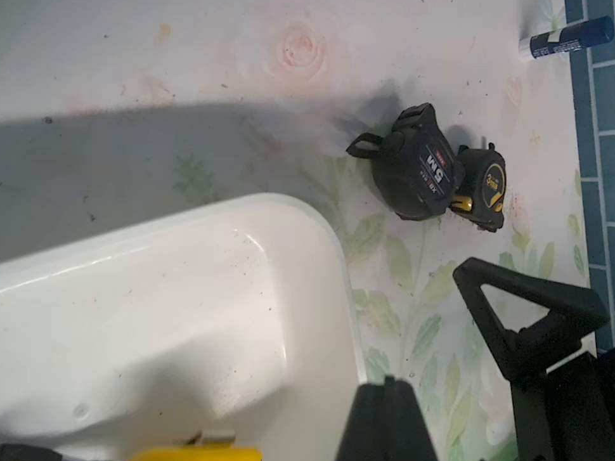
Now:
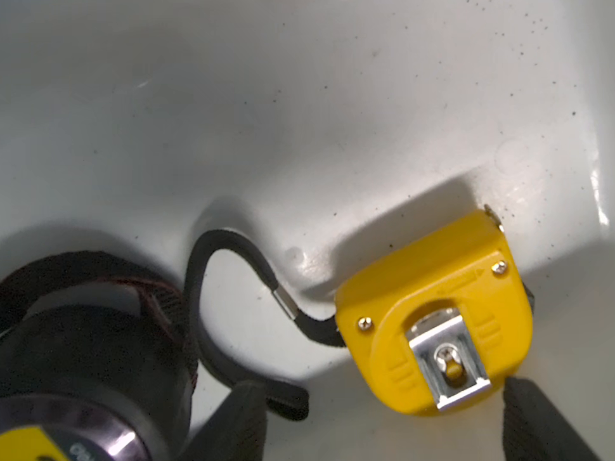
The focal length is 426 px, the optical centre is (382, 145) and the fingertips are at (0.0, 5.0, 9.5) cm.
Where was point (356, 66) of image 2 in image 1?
[152, 280]
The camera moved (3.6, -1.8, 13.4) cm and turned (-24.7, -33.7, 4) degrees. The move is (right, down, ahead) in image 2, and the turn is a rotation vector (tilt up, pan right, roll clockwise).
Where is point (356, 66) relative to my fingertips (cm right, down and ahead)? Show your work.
Same point in image 1: (152, 280)
Lens distortion: small
Corrected for the turn = (152, 280) rotated by (24.7, 33.7, -4) degrees = (430, 88)
Shift in x = 430 - 356 = 74 px
Pixels from centre = 430 - 382 = 48 px
Depth = (focal length × move right - pixels from centre × move ahead) / shift = (426 × 3.6 - 48 × 13.4) / 74 = (1533.6 - 643.2) / 74 = 890.4 / 74 = 12.0 cm
Right of the camera = (x - centre x) × depth / focal length = (356 - 382) × 12.0 / 426 = -0.7 cm
Down from the camera = (y - centre y) × depth / focal length = (66 - 145) × 12.0 / 426 = -2.2 cm
From the fingertips = (right, down, depth) - fingertips = (-0.7, -2.2, 12.0) - (0.0, 5.0, 9.5) = (-0.7, -7.2, 2.5) cm
Between the fingers? no
